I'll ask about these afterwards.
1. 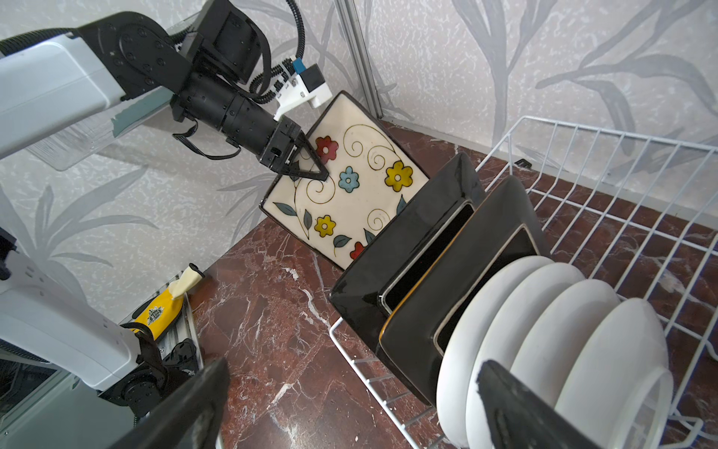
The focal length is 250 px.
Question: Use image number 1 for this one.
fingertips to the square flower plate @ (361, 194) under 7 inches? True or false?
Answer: false

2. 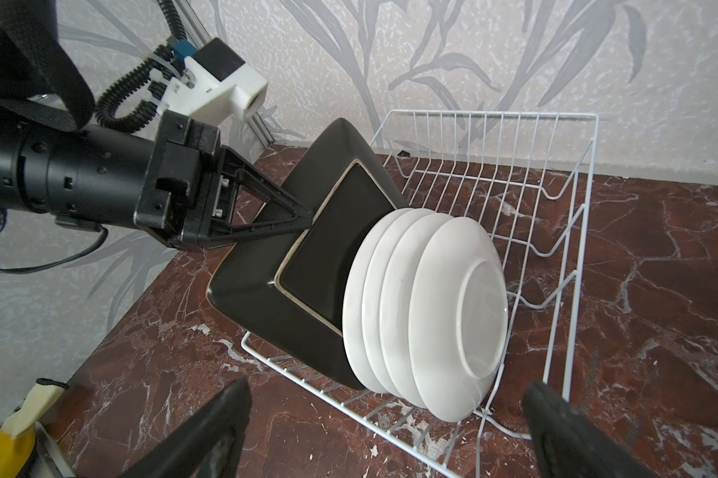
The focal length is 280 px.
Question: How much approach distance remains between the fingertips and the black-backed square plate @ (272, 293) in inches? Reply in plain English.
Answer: Around 4.5 inches to go.

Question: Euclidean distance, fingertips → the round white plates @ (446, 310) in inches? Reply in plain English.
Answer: About 6.4 inches from the round white plates @ (446, 310).

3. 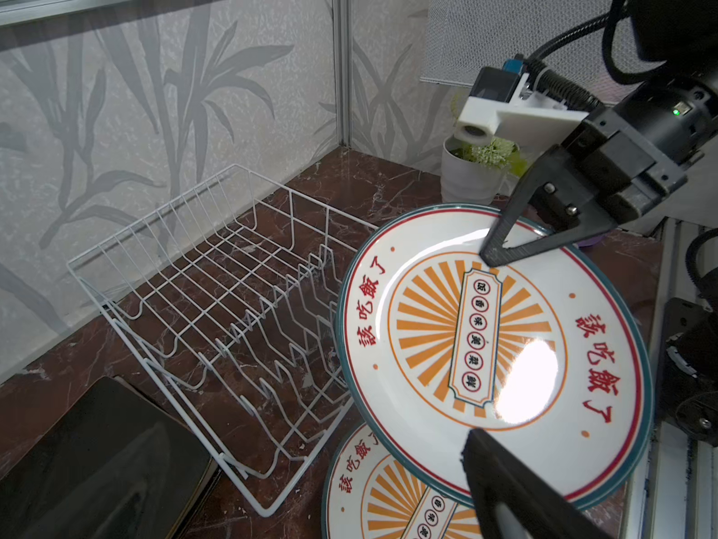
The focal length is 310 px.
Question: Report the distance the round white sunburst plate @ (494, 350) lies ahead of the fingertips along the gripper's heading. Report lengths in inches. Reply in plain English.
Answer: It's 4.4 inches.

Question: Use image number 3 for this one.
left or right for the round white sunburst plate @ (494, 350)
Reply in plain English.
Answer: Looks like right.

